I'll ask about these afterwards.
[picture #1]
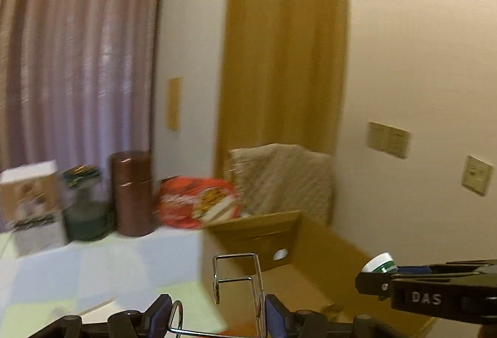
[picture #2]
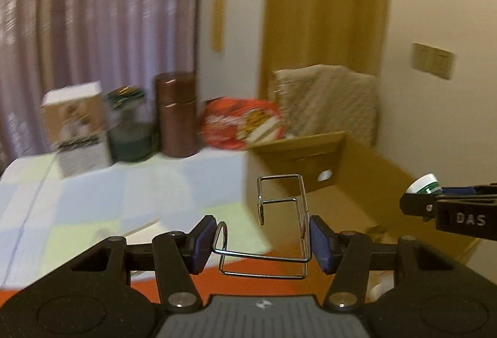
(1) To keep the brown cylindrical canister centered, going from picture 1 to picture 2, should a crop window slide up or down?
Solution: up
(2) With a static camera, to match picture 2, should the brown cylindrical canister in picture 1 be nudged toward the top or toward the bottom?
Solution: toward the top
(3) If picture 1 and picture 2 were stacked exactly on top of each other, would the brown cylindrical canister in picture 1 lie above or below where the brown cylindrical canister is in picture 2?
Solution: below
